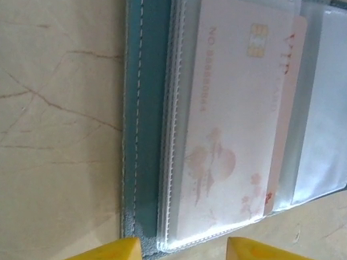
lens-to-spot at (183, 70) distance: 97 mm
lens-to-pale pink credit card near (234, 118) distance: 115 mm
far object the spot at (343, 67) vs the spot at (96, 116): the spot at (343, 67)
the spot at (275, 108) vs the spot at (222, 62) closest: the spot at (222, 62)
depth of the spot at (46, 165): 91 mm
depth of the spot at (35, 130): 87 mm
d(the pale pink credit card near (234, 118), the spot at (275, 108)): 24 mm
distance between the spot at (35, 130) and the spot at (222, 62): 62 mm
